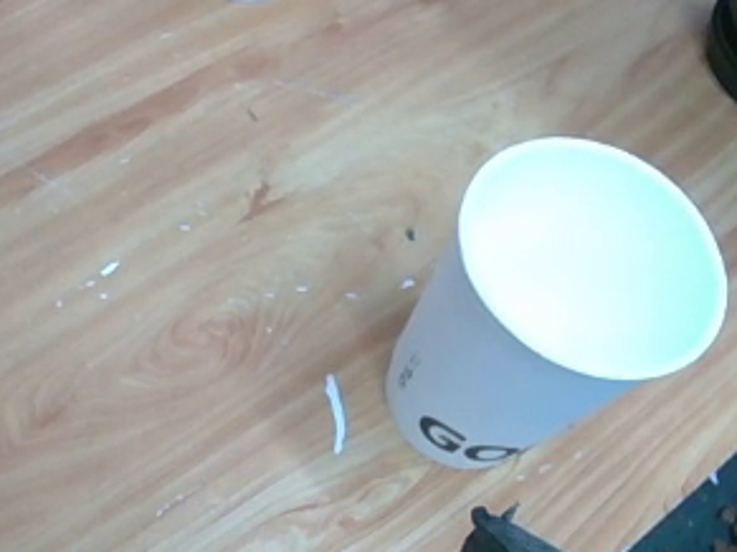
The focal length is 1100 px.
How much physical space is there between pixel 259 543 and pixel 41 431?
0.297 ft

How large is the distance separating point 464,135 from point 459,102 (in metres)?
0.019

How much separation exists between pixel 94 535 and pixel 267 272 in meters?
0.136

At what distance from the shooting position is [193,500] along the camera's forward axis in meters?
0.394

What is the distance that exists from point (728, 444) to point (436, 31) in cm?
23.4

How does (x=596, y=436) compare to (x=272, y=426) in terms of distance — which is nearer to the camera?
(x=272, y=426)

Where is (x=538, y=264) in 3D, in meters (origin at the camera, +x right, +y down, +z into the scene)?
(0.052, -0.003, 0.370)

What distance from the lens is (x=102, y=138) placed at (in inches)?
18.35

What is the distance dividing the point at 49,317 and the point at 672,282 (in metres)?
0.222

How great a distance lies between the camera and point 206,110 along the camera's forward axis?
0.491 metres

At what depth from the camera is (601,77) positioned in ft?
1.894

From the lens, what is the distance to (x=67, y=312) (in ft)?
1.370

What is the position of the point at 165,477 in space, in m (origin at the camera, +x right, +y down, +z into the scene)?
(-0.075, 0.074, 0.395)

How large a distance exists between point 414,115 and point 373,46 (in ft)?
0.138

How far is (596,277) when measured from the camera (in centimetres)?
37.2

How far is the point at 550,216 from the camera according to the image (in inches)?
14.93

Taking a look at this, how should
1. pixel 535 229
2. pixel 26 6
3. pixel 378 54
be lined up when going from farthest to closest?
pixel 378 54, pixel 26 6, pixel 535 229

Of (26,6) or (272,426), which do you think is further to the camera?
(26,6)

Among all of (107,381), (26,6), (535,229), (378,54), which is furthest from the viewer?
(378,54)

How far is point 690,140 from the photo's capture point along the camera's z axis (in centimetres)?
57.3

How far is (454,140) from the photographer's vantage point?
1.728 ft

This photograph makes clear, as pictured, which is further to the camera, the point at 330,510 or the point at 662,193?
the point at 330,510

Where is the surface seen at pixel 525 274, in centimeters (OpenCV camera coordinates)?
(4.8, 0.1, 36.7)
